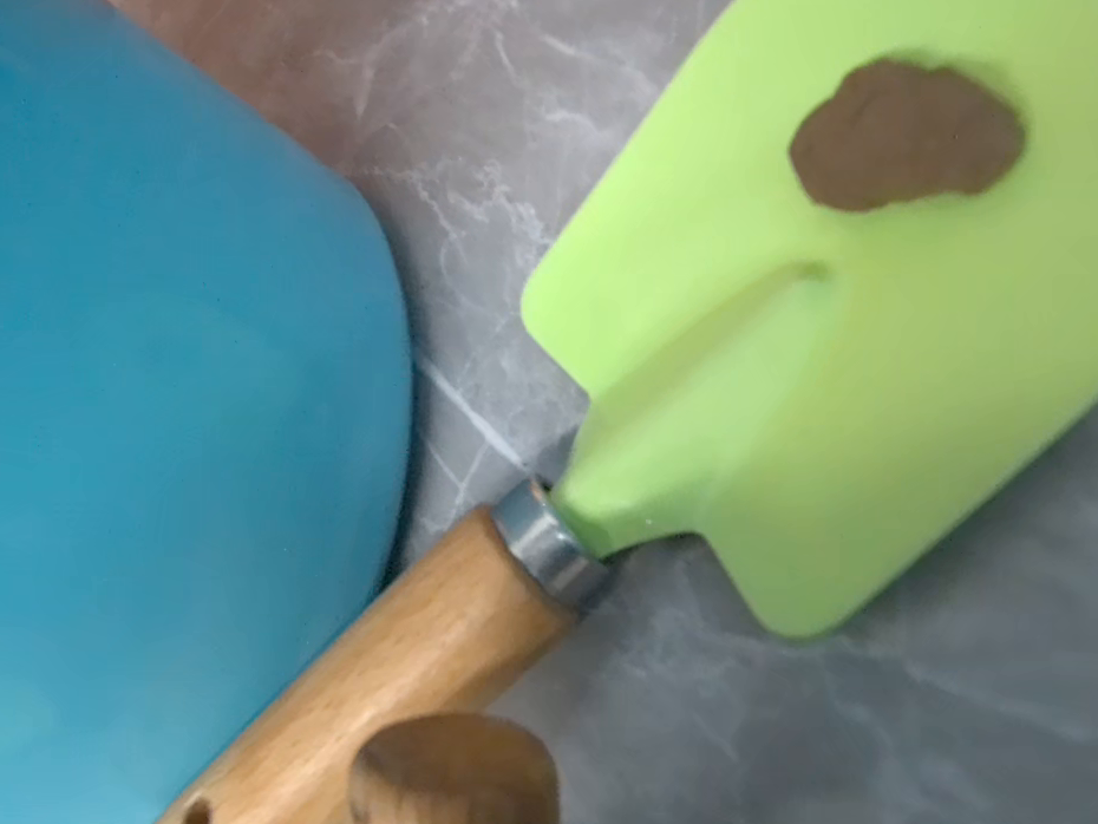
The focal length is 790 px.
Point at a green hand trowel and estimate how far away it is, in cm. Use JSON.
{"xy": [828, 367], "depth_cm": 10.0}
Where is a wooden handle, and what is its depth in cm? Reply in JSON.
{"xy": [465, 622], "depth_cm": 11.1}
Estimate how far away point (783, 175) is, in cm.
11.1
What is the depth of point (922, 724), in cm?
8.9
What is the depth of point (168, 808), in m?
0.133
